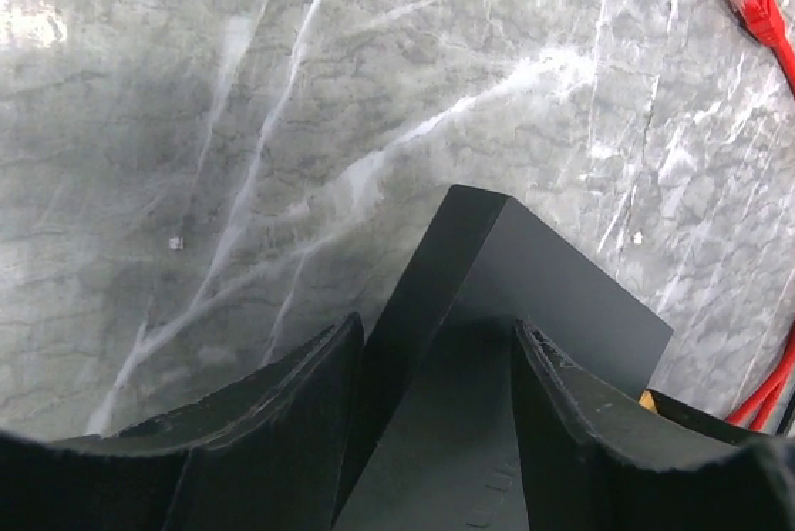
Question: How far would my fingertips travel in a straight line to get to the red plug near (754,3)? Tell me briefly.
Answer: 181mm away.

